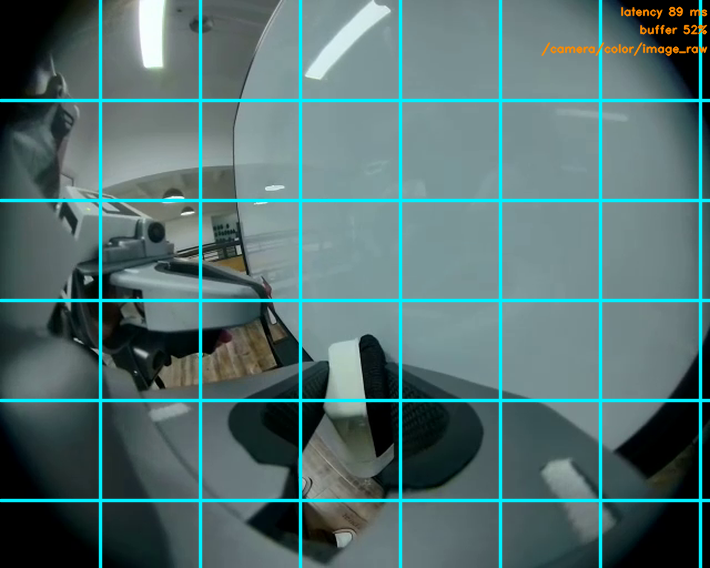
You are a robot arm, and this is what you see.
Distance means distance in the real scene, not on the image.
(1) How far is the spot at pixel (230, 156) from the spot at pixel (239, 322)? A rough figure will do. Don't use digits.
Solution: two hundred ninety-three centimetres
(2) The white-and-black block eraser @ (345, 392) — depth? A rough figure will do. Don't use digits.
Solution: nine centimetres
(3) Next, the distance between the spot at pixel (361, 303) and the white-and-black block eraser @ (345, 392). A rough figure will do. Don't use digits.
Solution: eight centimetres
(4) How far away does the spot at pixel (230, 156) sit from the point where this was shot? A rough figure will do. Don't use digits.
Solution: one hundred sixty-nine centimetres
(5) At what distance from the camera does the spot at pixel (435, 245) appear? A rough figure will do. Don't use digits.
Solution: eight centimetres
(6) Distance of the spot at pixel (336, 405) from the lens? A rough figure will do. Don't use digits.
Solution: nine centimetres
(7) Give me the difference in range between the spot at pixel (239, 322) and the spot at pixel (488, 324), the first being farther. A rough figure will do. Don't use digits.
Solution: two centimetres
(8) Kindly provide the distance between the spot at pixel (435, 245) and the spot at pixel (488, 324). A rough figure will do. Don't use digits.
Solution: five centimetres
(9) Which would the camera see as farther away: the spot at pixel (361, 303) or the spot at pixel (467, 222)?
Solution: the spot at pixel (361, 303)
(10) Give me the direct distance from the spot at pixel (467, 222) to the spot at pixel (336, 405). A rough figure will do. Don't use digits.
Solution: twelve centimetres
